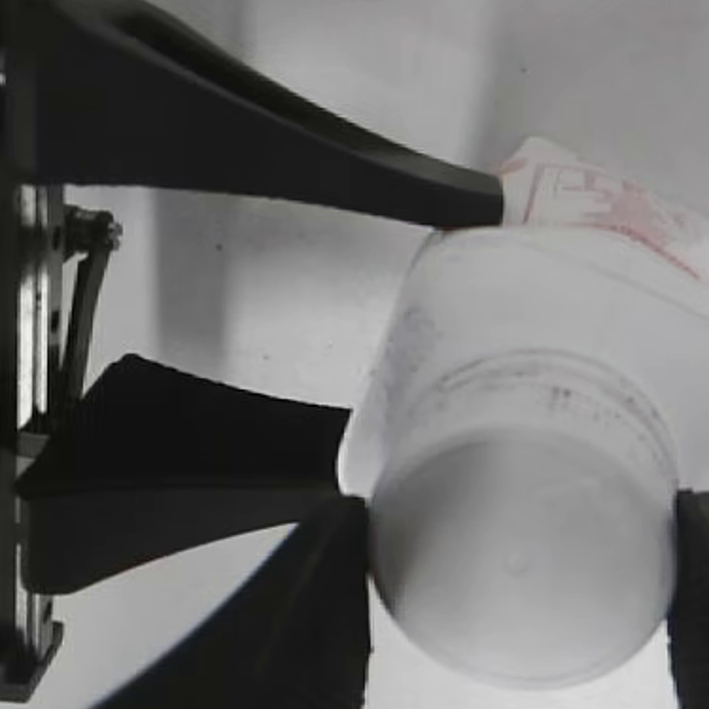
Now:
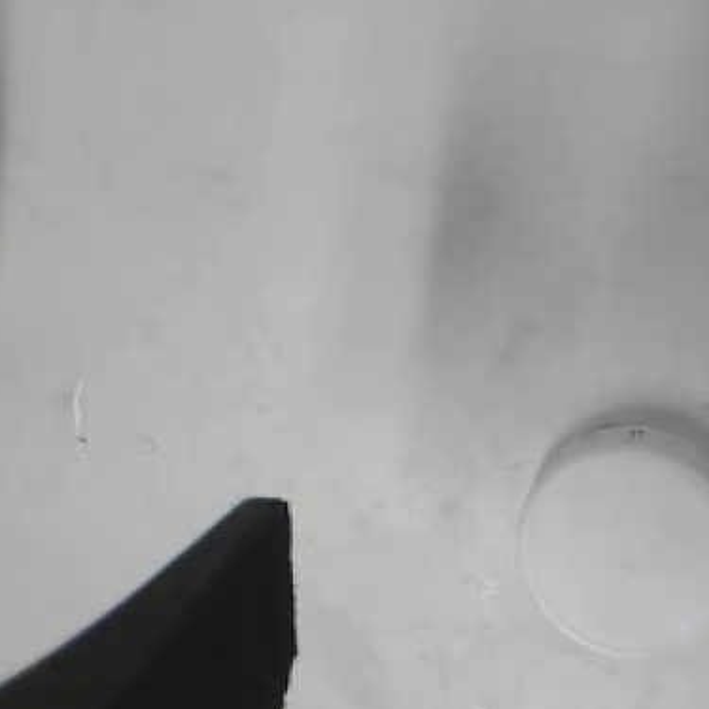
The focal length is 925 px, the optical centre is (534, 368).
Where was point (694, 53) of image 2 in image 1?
out of view
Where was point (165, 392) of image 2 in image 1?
out of view
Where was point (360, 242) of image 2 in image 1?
out of view
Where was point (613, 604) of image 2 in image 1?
out of view
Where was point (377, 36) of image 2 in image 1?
out of view
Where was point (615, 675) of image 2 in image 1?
out of view
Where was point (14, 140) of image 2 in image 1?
out of view
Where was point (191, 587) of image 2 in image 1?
on the gripper
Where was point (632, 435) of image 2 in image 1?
out of view
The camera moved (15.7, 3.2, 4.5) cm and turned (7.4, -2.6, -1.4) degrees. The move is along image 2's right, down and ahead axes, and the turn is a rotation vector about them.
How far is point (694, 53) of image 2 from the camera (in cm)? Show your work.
In image 1: out of view, so can't triangulate
Depth by eye ~ 14.7 cm
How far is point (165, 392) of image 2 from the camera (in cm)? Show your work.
In image 1: out of view, so can't triangulate
Depth by eye ~ 18.1 cm
